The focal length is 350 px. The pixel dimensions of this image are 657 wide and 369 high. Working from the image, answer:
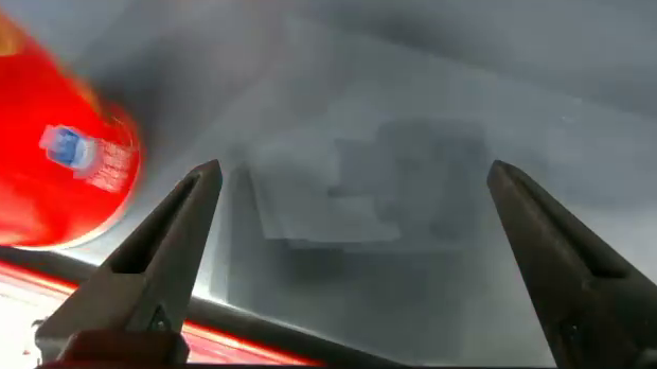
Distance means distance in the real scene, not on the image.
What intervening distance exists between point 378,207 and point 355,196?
0.036 feet

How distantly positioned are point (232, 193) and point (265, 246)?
0.087ft

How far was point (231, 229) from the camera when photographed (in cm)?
14.3

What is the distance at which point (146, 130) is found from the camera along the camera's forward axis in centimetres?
15.2

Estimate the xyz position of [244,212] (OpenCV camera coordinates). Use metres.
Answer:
(-0.035, 0.012, 0.145)

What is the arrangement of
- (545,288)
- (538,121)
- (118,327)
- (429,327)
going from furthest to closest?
1. (538,121)
2. (429,327)
3. (545,288)
4. (118,327)

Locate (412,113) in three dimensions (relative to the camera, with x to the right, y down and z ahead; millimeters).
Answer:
(40, -33, 165)

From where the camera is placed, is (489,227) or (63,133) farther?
(489,227)

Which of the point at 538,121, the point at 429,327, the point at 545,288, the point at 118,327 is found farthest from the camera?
the point at 538,121

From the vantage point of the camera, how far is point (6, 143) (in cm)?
9.0

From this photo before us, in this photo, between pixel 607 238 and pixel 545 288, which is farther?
pixel 607 238

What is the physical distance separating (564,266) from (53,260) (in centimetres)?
17.3

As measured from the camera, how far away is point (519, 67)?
177mm

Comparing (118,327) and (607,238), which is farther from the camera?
(607,238)

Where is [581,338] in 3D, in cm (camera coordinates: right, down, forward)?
(5.6, 3.4, 7.7)

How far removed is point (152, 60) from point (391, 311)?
0.507ft

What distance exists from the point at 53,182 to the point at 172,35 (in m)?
0.094

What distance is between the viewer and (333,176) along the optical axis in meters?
0.153

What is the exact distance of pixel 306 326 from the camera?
13.4cm

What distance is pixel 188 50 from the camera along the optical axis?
16.6 cm

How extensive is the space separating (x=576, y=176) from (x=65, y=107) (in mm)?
204

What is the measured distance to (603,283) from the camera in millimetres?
76

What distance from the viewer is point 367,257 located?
0.470ft
